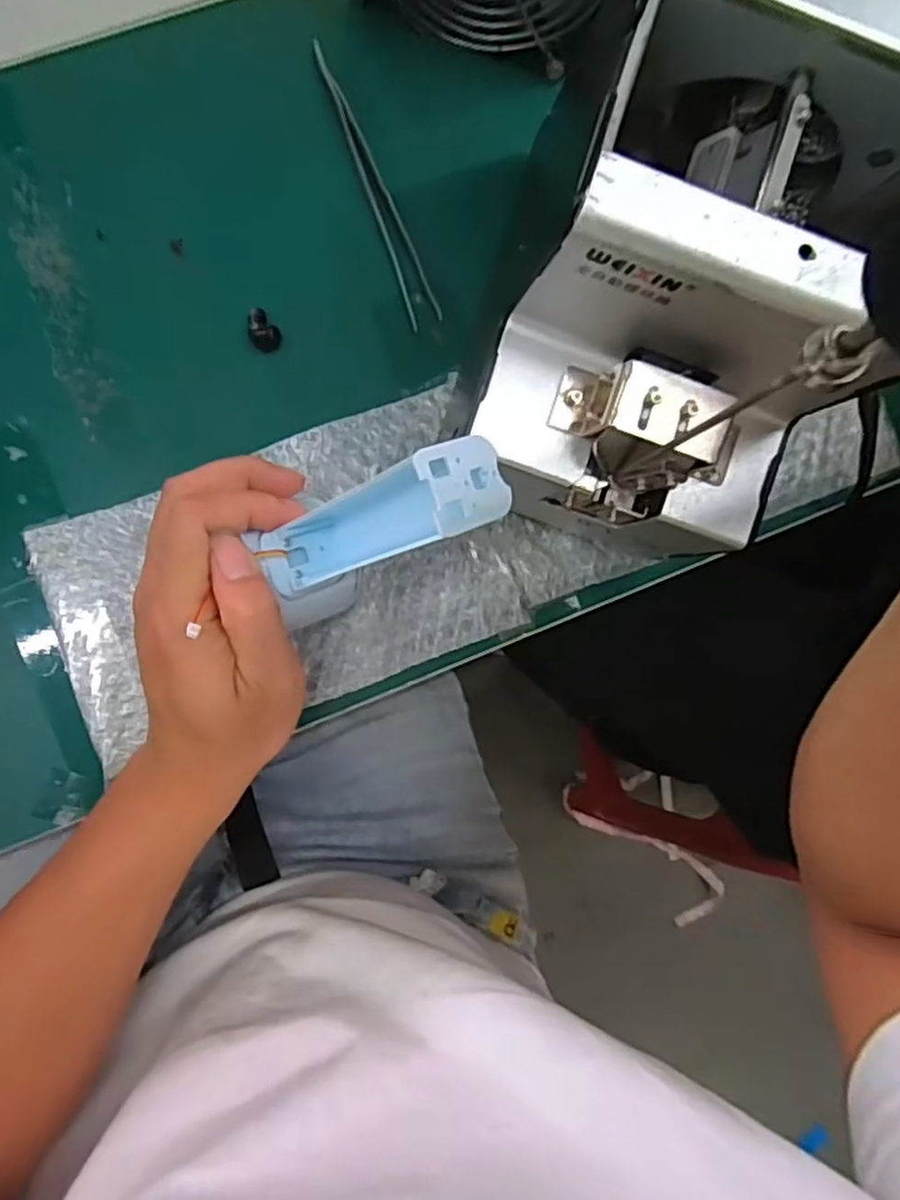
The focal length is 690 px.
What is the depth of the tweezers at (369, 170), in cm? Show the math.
Opposite edges: (312, 41), (420, 330)
Real size across the view ≈ 15.2 cm
Apparent size = √((420 − 312)² + (330 − 41)²) = 309 px
Depth = focal length × real size ÷ apparent size = 690 × 15.2 ÷ 309 = 33.9 cm
